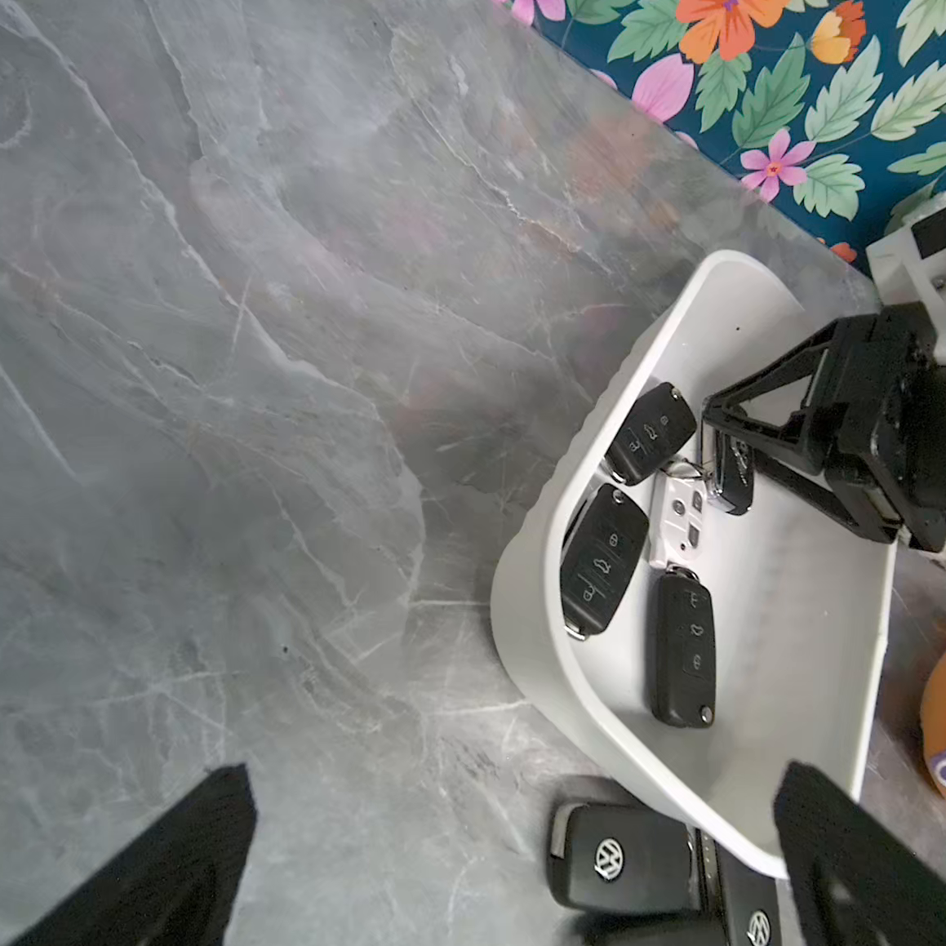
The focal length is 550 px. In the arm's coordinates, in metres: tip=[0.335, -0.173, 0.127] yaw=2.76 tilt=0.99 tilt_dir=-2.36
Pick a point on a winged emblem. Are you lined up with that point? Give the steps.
Winged emblem: pixel (734, 478)
Where the gripper would land if it went straight down: (353, 765)
Error right in the image ≈ 0.179 m
Error up in the image ≈ 0.127 m
Image right, in the arm's axes = (cos(yaw), sin(yaw)) = (cos(2.76), sin(2.76)) = (-0.928, 0.372)
Image up, in the arm's axes = (-sin(yaw), cos(yaw)) = (-0.372, -0.928)
Move = error right × image right + error up × image up = 0.179 × (-0.928, 0.372) + 0.127 × (-0.372, -0.928) = (-0.213, -0.051) m
New position = tip + move = (0.335, -0.173) + (-0.213, -0.051) = (0.122, -0.224) m
Length of the move = √((-0.213)² + (-0.051)²) = 0.219 m
Lined up (within 0.02 m)? 0.219 ≥ 0.02, so no
